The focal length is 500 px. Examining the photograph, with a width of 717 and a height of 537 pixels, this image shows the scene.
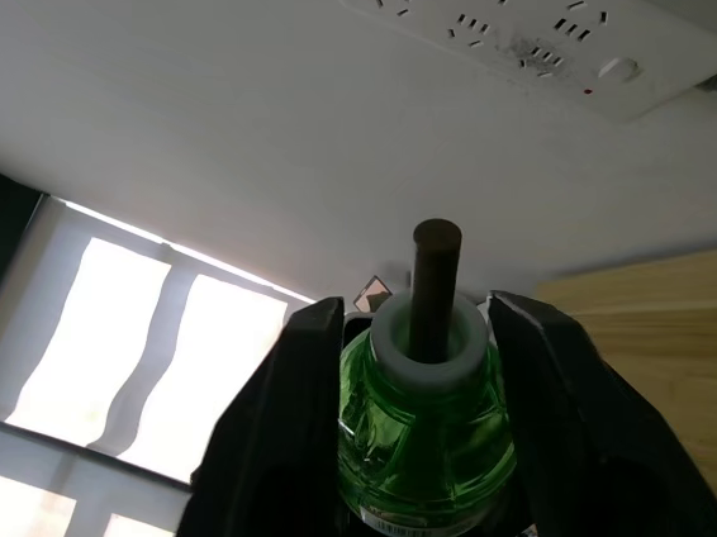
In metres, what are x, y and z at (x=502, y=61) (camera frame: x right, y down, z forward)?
(0.076, -0.110, 0.253)

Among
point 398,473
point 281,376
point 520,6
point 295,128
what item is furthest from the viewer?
point 295,128

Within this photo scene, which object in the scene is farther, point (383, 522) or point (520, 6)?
point (520, 6)

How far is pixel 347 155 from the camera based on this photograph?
50.6 cm

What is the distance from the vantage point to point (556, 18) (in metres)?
0.213

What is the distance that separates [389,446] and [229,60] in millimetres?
380

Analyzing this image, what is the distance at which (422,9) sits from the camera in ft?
0.773

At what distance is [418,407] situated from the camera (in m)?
0.089

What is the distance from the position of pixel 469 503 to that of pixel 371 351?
3.5 cm

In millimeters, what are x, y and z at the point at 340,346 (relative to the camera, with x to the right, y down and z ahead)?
(-3, 13, 80)

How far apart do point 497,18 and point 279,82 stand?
0.225 metres

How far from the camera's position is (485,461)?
9.3 centimetres

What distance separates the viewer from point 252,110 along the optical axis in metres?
0.482

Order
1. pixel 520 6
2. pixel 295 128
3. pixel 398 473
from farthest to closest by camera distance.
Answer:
1. pixel 295 128
2. pixel 520 6
3. pixel 398 473

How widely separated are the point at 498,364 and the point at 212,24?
1.151 ft

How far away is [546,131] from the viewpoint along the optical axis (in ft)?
1.110

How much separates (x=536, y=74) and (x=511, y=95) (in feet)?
0.195

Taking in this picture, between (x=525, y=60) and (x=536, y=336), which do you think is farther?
(x=525, y=60)

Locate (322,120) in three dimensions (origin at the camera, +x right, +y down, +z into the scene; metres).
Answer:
(-0.033, -0.136, 0.450)

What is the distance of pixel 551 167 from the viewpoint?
0.395m

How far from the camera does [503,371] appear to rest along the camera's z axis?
0.293 ft

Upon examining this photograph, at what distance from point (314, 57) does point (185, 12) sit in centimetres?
9.8

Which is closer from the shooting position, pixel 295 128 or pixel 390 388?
pixel 390 388
